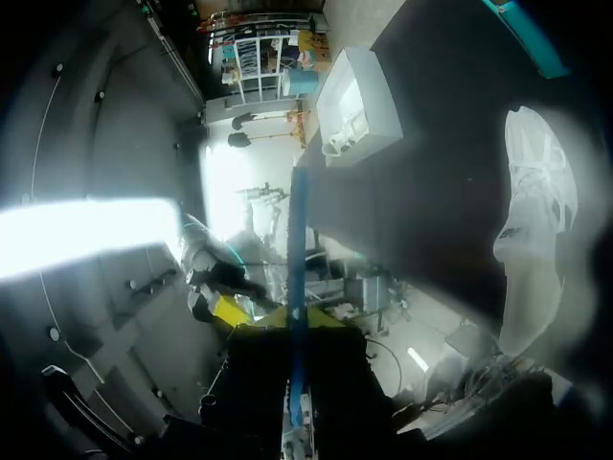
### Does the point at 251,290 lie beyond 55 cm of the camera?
no

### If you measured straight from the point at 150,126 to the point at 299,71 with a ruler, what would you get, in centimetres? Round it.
294 cm or so.

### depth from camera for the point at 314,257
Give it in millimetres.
That's 4626 mm.

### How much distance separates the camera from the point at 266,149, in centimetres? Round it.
Approximately 452 cm.

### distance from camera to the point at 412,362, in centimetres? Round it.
149 cm or so.

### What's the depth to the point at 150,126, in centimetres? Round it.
265 cm.

